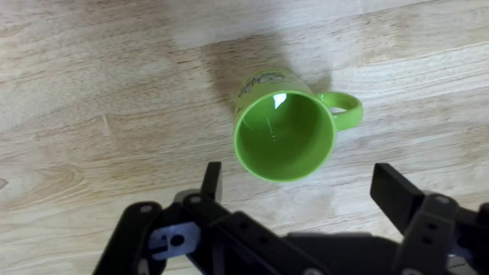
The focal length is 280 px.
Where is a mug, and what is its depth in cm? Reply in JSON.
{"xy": [287, 125], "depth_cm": 32.3}
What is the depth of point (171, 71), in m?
0.30
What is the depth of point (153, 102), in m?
0.31
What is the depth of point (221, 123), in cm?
32.7
